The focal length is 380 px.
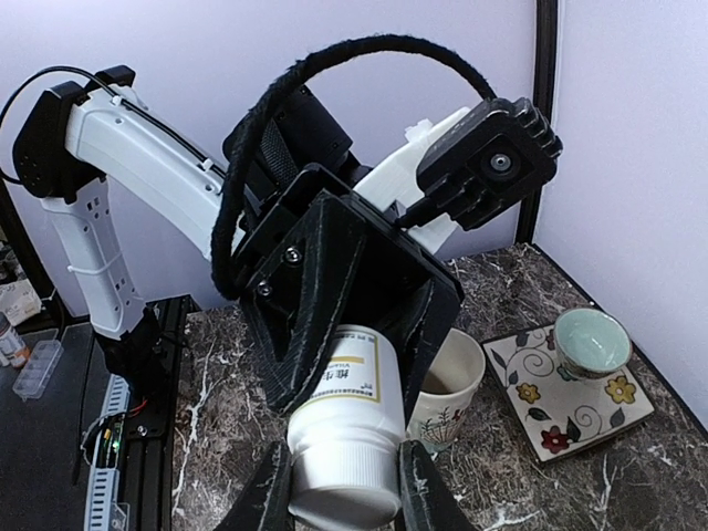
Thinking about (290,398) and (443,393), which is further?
(443,393)

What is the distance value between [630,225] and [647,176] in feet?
0.293

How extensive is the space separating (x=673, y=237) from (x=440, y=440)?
1.450ft

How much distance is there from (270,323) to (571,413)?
45.2 centimetres

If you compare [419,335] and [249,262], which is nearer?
[419,335]

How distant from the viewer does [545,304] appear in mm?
588

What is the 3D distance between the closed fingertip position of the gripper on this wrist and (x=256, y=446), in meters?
0.398

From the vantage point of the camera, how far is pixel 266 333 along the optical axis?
0.136 meters

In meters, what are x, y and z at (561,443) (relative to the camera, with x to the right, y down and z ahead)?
(0.264, 0.214, 0.374)

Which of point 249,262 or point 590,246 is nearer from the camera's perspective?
point 249,262

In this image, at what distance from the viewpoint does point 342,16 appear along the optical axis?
0.480m

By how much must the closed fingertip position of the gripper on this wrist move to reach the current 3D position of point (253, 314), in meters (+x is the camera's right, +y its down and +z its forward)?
(-0.037, -0.032, 0.057)

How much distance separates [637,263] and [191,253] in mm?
774

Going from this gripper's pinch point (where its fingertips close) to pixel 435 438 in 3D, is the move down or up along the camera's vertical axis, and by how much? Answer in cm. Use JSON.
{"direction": "down", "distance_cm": 13.5}

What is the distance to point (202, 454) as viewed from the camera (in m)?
0.423

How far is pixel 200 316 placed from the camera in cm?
64.3

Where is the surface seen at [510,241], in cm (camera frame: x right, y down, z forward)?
(37.2, -5.5, 79.0)

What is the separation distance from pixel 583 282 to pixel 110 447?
0.843m

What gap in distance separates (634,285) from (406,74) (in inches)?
20.16

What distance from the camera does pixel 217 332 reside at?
608mm

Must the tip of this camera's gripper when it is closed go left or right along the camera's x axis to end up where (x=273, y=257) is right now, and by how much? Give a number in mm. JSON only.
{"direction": "left", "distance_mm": 29}

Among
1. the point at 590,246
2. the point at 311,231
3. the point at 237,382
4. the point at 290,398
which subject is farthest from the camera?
the point at 590,246

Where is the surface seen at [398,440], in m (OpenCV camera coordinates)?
(0.015, 0.046, 0.092)

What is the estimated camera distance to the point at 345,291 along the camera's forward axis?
0.124 m

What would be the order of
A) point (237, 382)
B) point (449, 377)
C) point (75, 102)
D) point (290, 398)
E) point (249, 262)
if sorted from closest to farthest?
point (290, 398), point (249, 262), point (75, 102), point (449, 377), point (237, 382)

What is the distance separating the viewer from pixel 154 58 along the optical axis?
17.68 inches

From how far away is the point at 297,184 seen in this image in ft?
0.524
